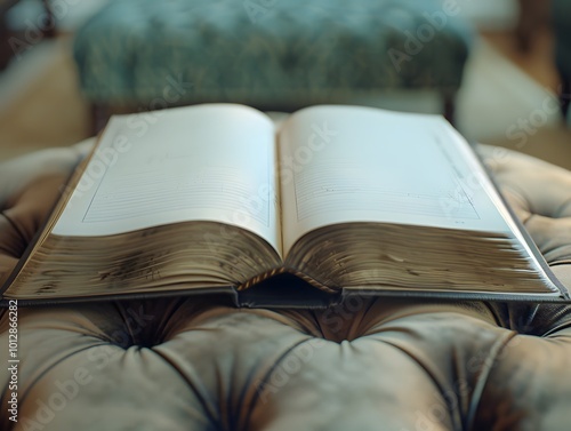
What's the distance to the book's right page at (386, 176) from the camera position in millimeters? Digits only.

941

Distance between the book's right page at (386, 176) and the book's left page at (178, 173) please
Give it in millimeters. Digits only.

191

For this image, determine the depth of the book's left page at (178, 173). Give it in millimeters. Digits only.

941

